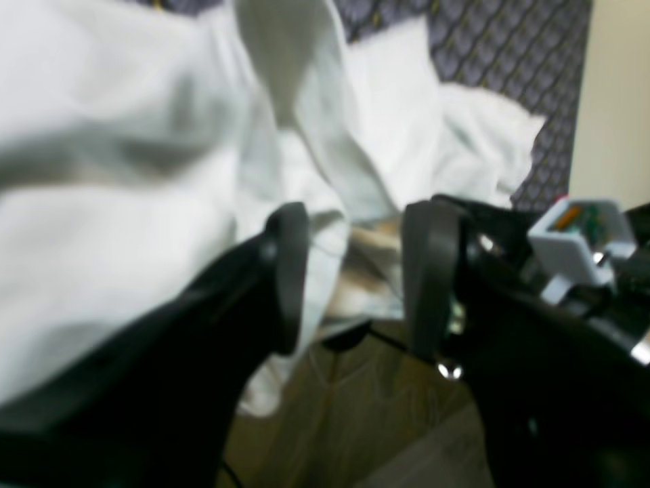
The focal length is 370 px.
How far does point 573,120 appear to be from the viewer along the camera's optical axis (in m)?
0.375

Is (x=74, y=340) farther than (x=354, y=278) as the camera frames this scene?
No

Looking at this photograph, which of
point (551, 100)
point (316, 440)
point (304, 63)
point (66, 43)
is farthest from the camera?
point (316, 440)

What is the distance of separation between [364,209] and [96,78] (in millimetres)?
145

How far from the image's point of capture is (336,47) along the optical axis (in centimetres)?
19.6

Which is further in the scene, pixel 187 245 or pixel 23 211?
pixel 187 245

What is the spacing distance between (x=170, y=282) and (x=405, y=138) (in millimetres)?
166

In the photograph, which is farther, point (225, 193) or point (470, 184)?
point (470, 184)

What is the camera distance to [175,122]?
17.8 cm

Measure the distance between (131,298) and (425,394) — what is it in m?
1.664

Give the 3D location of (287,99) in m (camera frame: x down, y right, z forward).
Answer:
(-0.077, -0.019, 0.200)

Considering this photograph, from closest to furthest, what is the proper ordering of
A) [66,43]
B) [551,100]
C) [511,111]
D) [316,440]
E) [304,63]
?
1. [66,43]
2. [304,63]
3. [511,111]
4. [551,100]
5. [316,440]

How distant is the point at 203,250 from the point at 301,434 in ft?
4.282

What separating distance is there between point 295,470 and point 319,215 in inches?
54.34

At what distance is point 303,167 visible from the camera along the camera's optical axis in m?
0.214

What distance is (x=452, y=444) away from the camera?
5.336 feet

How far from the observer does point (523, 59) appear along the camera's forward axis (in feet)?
1.037

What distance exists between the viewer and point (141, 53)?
0.551ft

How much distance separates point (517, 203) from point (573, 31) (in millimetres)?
190

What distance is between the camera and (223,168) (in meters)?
0.192

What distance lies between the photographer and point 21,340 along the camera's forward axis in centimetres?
16.5

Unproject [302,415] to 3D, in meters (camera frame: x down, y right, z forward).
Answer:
(0.606, -0.076, 1.302)

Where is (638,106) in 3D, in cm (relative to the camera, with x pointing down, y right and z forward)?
(-18.7, 42.4, 45.7)
